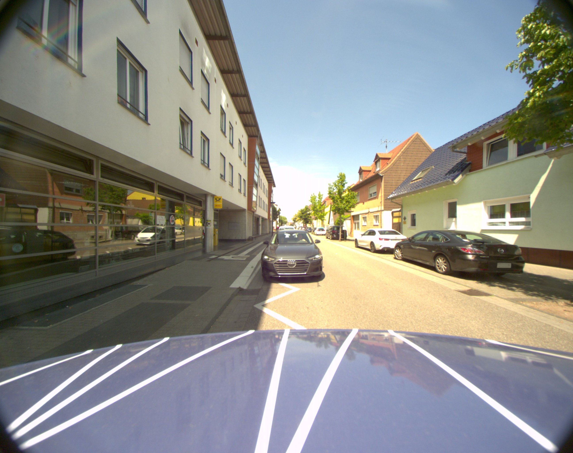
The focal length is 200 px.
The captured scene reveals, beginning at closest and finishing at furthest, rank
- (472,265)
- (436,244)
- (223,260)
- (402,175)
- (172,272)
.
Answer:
(472,265)
(172,272)
(436,244)
(223,260)
(402,175)

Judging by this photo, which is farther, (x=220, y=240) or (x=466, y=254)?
(x=220, y=240)

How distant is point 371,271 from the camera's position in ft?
24.5

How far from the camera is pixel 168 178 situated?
21.4 feet

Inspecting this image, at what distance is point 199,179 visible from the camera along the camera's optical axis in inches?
348

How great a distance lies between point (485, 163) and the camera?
10151mm

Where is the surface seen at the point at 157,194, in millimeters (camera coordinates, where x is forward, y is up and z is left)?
(8103, 1380, 5231)

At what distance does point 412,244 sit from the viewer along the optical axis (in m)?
8.21

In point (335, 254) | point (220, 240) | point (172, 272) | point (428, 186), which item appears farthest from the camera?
point (220, 240)

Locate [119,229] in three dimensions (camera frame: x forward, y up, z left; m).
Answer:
(6.65, -0.01, 5.55)

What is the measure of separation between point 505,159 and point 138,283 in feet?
50.6

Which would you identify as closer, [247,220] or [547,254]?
[547,254]

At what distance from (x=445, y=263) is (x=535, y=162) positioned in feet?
19.4

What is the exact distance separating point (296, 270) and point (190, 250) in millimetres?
7662

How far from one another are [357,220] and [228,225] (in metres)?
18.0

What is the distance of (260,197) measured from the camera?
92.4ft

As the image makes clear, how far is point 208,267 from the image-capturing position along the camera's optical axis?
750 centimetres

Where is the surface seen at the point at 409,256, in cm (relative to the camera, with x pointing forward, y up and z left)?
(829, -113, -501)

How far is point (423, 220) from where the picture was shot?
14454 millimetres

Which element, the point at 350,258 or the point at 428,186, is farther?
the point at 428,186

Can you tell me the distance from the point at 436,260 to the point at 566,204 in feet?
17.0

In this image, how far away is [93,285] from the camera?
193 inches

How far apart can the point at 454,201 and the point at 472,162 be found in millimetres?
2209
